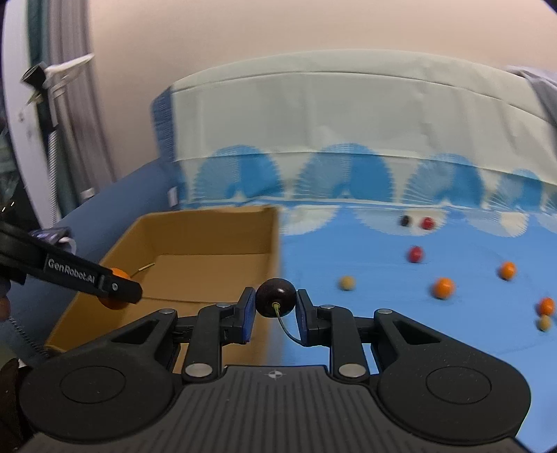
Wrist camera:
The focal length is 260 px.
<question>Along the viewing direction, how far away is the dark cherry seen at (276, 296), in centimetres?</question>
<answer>roughly 13.4 centimetres</answer>
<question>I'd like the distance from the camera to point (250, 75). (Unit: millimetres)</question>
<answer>roughly 610 millimetres</answer>
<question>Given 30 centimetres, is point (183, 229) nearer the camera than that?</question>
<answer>no</answer>
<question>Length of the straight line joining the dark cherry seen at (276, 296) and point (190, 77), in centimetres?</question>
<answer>roughly 76.2 centimetres</answer>
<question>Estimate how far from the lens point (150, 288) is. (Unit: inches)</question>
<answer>roughly 17.5 inches</answer>
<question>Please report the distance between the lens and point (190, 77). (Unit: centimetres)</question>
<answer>roughly 64.9 centimetres</answer>
